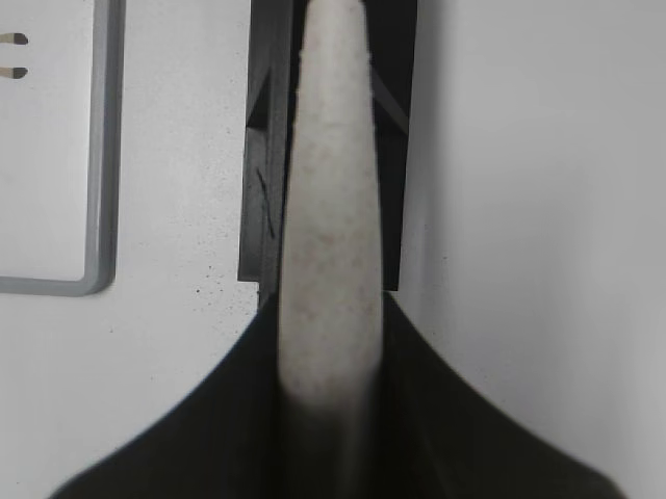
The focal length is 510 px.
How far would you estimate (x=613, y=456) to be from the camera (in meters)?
0.256

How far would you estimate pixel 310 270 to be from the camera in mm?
85

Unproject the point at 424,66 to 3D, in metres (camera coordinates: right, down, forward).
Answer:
(0.042, -0.078, 0.244)

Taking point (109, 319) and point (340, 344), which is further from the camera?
point (109, 319)

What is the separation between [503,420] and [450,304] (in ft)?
0.605

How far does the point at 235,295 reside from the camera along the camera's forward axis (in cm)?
25.5

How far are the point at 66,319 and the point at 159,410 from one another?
65 mm

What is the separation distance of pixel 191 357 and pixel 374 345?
0.193m

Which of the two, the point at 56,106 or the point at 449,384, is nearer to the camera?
the point at 449,384

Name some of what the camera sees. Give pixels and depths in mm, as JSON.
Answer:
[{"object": "pale handle", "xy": [333, 186], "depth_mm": 86}]

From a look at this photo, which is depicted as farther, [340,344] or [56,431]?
[56,431]

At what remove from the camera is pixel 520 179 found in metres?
0.247

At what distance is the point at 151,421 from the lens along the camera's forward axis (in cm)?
26.1

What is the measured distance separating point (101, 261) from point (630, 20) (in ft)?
0.905

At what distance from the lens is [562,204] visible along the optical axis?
0.247 metres

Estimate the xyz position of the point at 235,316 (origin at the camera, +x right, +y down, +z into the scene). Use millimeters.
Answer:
(-50, 43, 256)

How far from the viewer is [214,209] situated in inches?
9.94

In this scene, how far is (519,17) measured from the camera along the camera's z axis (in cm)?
24.1
